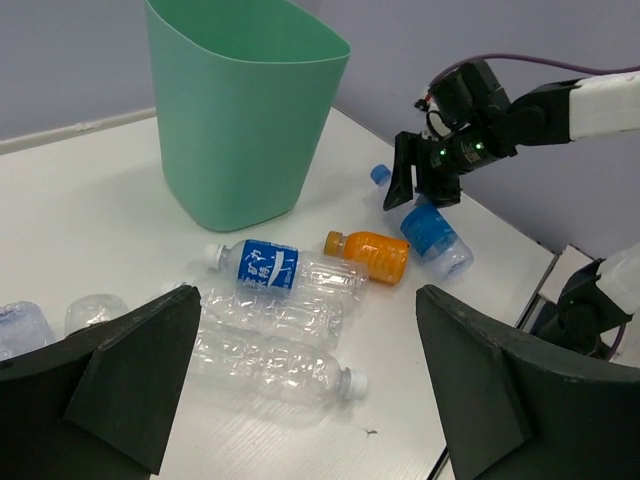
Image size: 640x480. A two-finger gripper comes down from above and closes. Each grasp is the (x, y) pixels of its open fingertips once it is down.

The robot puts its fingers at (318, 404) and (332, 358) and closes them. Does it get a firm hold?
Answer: Yes

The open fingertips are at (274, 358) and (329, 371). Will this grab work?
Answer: No

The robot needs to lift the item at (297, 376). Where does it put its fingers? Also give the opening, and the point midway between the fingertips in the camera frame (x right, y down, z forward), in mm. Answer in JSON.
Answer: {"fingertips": [[293, 400], [320, 340]], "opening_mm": 82, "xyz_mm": [-17, 139, 441]}

